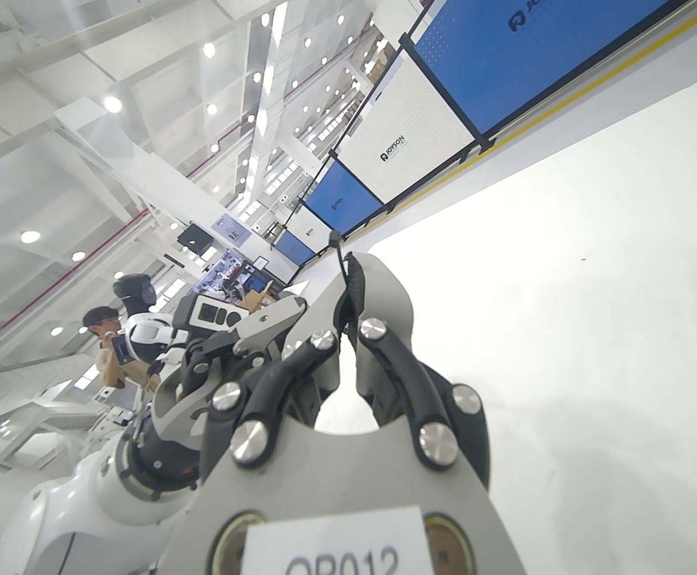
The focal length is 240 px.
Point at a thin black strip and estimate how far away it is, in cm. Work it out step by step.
Position in the image: (405, 41)
Edges: (401, 36), (487, 147)
Span in the image = √((487 − 401)² + (147 − 36)²) = 140 px
Physical span ≈ 105.2 cm
Distance = focal length × physical span ÷ span in the image = 240 × 105.2 ÷ 140 = 180.3 cm
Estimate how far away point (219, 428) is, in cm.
6.5
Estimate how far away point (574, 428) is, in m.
0.162
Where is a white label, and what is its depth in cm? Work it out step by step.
Position in the image: (385, 542)
Edges: (245, 540), (426, 540)
Span in the image = 426 − 245 = 181 px
Physical span ≈ 3.3 cm
Distance = focal length × physical span ÷ span in the image = 240 × 3.3 ÷ 181 = 4.4 cm
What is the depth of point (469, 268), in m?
0.346
